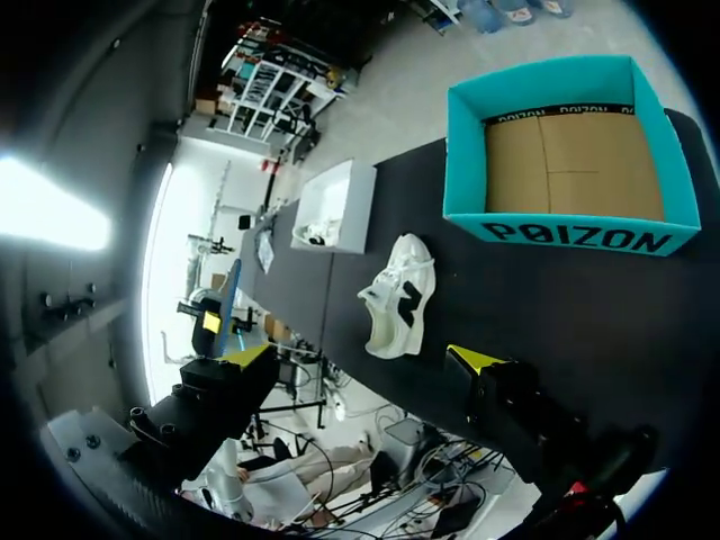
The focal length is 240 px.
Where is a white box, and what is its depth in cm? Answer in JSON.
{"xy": [339, 194], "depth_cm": 90.5}
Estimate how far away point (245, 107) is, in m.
3.419
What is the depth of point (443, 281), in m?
0.499
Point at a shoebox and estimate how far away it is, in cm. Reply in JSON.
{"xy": [521, 165], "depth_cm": 36.4}
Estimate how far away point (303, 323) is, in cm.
101.3
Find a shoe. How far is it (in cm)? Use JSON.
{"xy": [396, 298], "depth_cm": 48.0}
